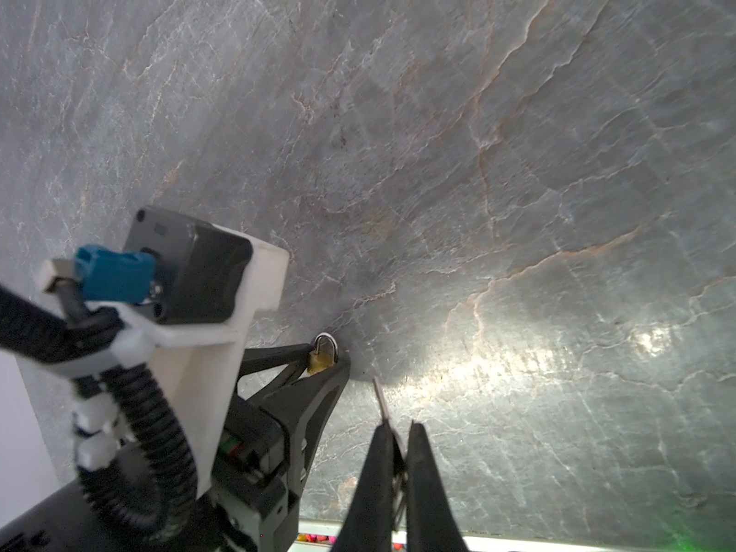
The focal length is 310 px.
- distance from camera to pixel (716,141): 10.6 cm
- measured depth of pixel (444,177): 16.2 cm
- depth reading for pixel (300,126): 20.4 cm
